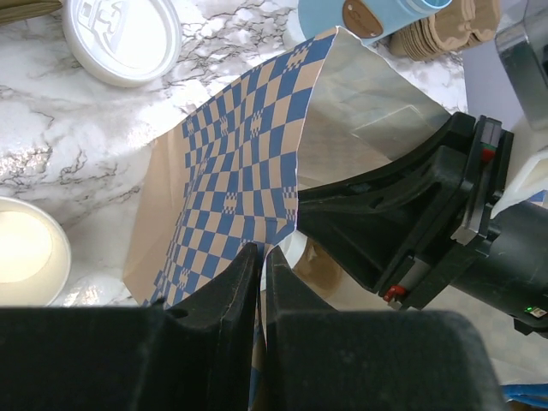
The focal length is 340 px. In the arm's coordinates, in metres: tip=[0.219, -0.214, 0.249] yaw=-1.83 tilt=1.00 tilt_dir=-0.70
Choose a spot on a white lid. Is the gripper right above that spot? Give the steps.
White lid: pixel (124, 40)
Spot straight below the gripper: (153, 229)
Gap right in the image ≈ -0.026 m
Gap up in the image ≈ 0.168 m
Image right, in the arm's axes = (cos(yaw), sin(yaw)) = (cos(-1.83), sin(-1.83)) = (-0.256, -0.967)
Image up, in the arm's axes = (-sin(yaw), cos(yaw)) = (0.967, -0.256)
Move = gap right × image right + gap up × image up = -0.026 × (-0.256, -0.967) + 0.168 × (0.967, -0.256) = (0.169, -0.018) m
Goal = tip + move = (0.219, -0.214) + (0.169, -0.018) = (0.388, -0.232) m
Distance to move = √(0.169² + (-0.018)²) = 0.170 m
Lined up (within 0.02 m)? 0.170 ≥ 0.02, so no
